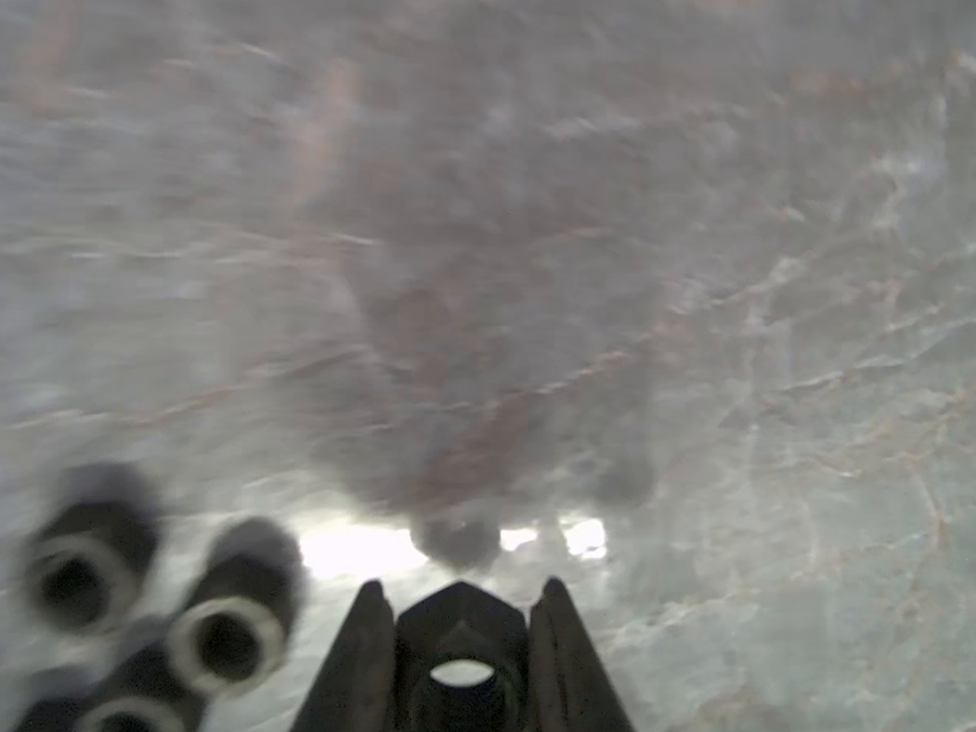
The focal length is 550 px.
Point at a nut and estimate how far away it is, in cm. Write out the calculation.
Position in the image: (94, 548)
Edges: (29, 543), (143, 583)
Size in pixels = sqrt((143 - 29)^2 + (583 - 543)^2) = 121 px
True size: about 2.1 cm
Distance = focal length * true size / size in pixels = 550 * 2.1 / 121 = 9.5 cm
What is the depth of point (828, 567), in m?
0.119
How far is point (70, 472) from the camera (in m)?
0.110
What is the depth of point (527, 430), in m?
0.111
